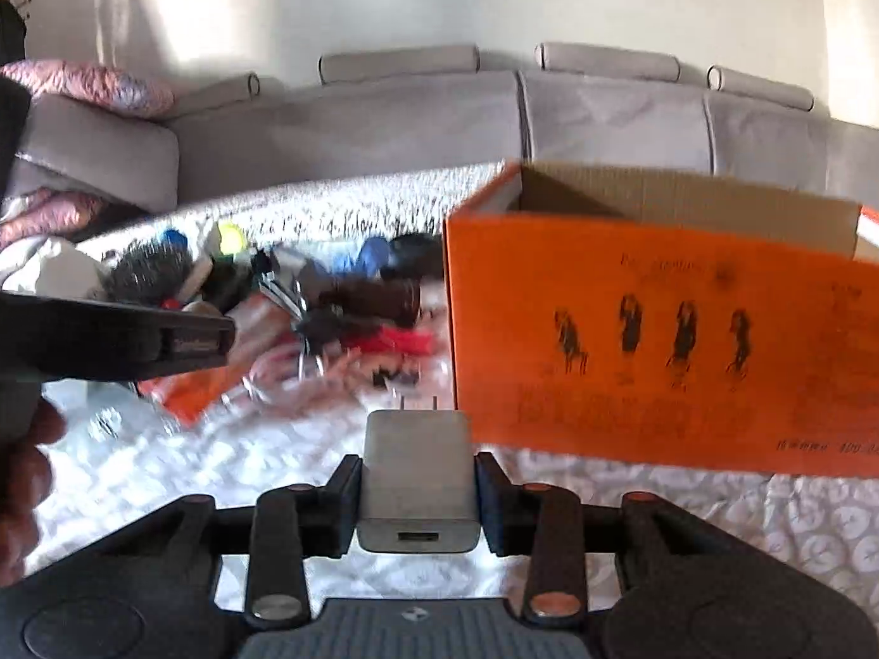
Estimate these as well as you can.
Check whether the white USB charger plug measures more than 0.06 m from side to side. no
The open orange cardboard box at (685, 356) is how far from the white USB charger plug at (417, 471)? I get 0.102 m.
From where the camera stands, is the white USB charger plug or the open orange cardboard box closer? The closer one is the white USB charger plug.
